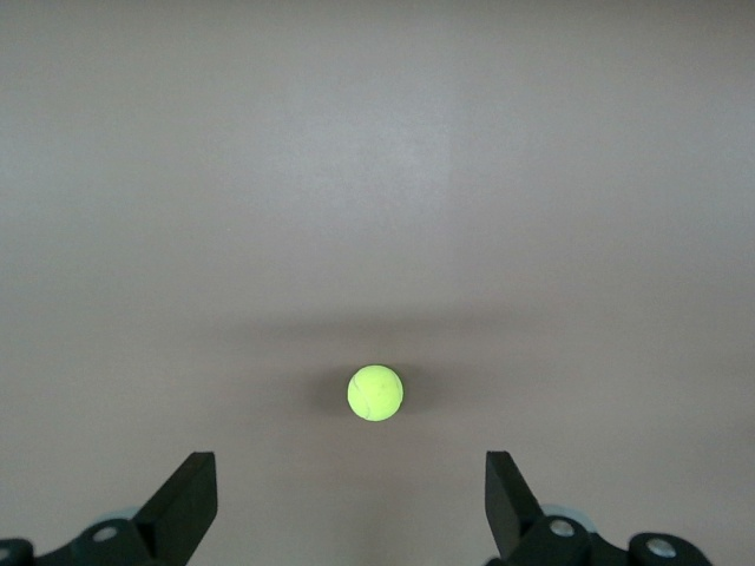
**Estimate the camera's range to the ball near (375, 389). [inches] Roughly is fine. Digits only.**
20

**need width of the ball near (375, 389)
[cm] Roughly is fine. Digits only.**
6

